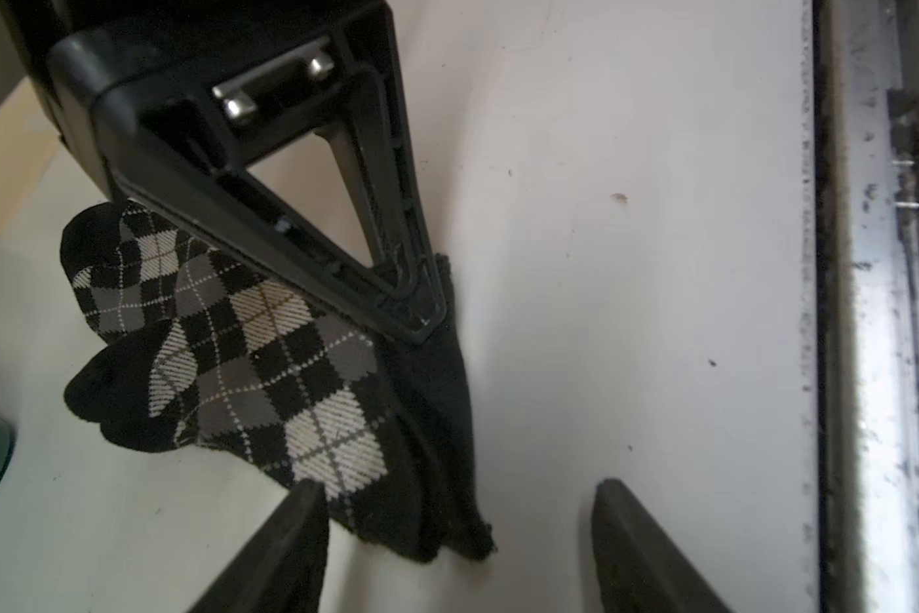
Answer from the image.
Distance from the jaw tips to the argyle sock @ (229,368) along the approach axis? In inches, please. The argyle sock @ (229,368): 3.5 inches.
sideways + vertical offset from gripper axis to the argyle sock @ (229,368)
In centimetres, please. To line the gripper up with the argyle sock @ (229,368) in its own frame, it should move 9.8 centimetres to the left and 3.7 centimetres down.
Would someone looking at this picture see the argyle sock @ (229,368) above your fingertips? Yes.
